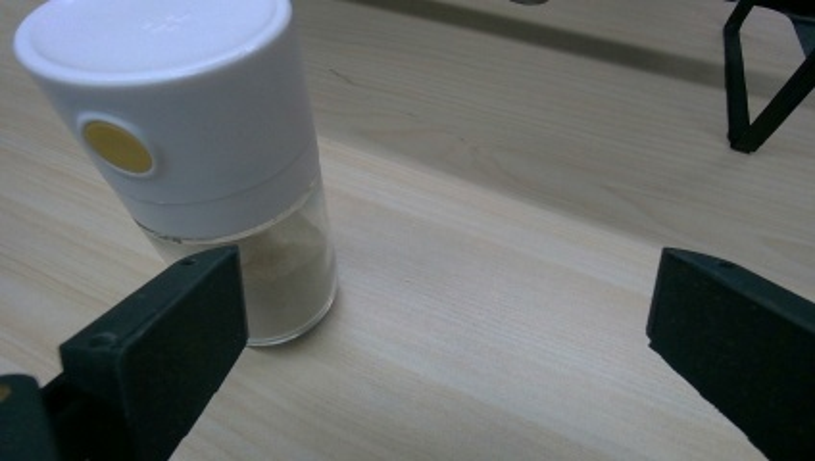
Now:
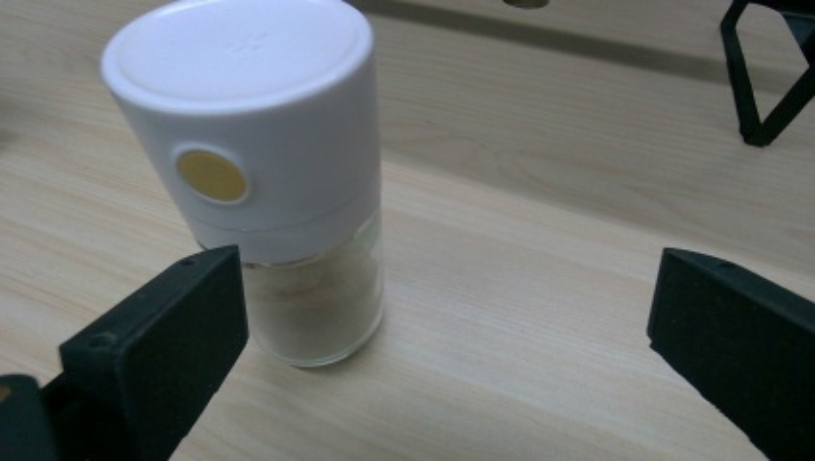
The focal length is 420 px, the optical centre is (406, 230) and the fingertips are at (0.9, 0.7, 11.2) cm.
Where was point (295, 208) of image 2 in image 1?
[207, 184]
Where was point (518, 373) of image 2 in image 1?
[464, 365]
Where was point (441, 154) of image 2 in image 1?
[416, 146]
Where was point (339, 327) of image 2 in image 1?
[281, 307]
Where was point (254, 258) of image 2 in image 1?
[178, 232]
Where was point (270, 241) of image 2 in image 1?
[188, 215]
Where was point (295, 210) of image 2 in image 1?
[208, 186]
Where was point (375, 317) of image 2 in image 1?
[325, 301]
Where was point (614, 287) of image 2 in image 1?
[574, 286]
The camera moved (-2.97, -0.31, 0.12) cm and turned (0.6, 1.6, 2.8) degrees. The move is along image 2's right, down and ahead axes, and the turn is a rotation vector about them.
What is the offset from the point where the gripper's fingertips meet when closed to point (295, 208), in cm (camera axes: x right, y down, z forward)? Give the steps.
In image 1: (207, 184)
Lens distortion: small
Without the rotation = (207, 184) rotated by (-0.6, -1.6, -2.8) degrees = (191, 198)
Disparity in x = 191 - 295 = -104 px
Pixels from centre = 191 - 406 = -215 px
Depth = (focal length * move right - pixels from centre * move ahead) / disparity = (420 * (-2.97) - (-215) * 0.12) / (-104) = (-1247.4 - (-25.8)) / (-104) = -1221.6 / (-104) = 11.7 cm
Right of the camera = (x - centre x) * depth / focal length = (295 - 406) * 11.7 / 420 = -3.1 cm
Down from the camera = (y - centre y) * depth / focal length = (208 - 230) * 11.7 / 420 = -0.6 cm
Offset = (right, down, depth) - fingertips = (-3.1, -0.6, 11.7) - (0.9, 0.7, 11.2) = (-4.0, -1.3, 0.5) cm
Between the fingers? maybe
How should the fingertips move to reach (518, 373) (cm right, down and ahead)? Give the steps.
In image 1: (464, 365)
Lens distortion: small
Without the rotation = (464, 365) rotated by (-0.6, -1.6, -2.8) degrees = (459, 367)
Disparity in x = 459 - 518 = -59 px
Pixels from centre = 459 - 406 = 53 px
Depth = (focal length * move right - pixels from centre * move ahead) / disparity = (420 * (-2.97) - 53 * 0.12) / (-59) = (-1247.4 - 6.36) / (-59) = -1253.76 / (-59) = 21.3 cm
Right of the camera = (x - centre x) * depth / focal length = (518 - 406) * 21.3 / 420 = 5.7 cm
Down from the camera = (y - centre y) * depth / focal length = (373 - 230) * 21.3 / 420 = 7.3 cm
Offset = (right, down, depth) - fingertips = (5.7, 7.3, 21.3) - (0.9, 0.7, 11.2) = (4.8, 6.6, 10.1) cm
Between the fingers? no
